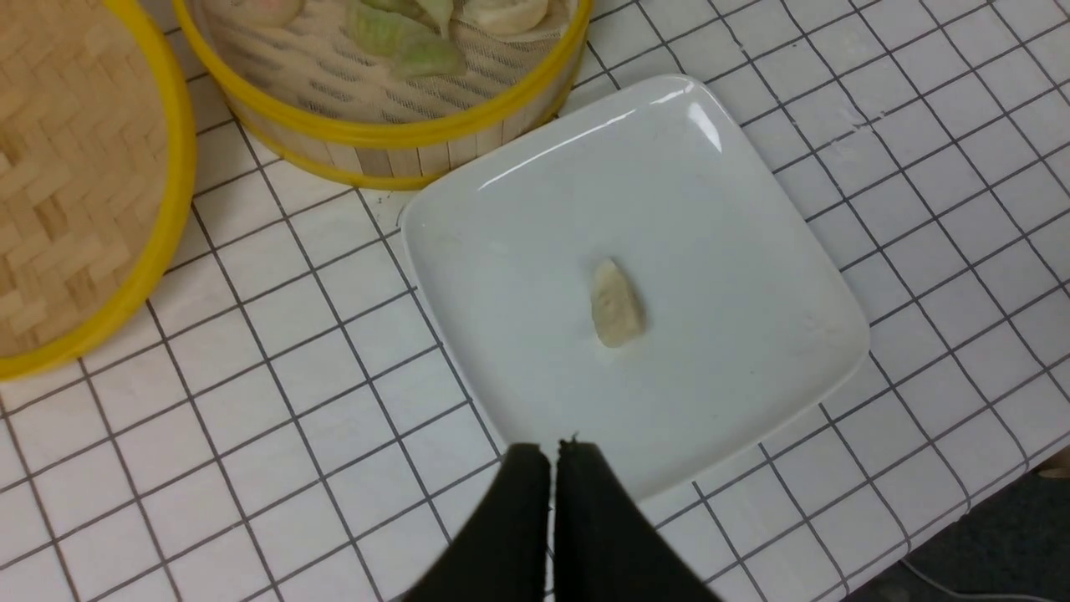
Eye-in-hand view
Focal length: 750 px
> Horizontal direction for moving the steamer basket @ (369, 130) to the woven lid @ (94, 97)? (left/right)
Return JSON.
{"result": "left"}
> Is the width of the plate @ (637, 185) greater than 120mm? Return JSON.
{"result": true}
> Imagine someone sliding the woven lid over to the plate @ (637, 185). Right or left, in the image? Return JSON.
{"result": "right"}
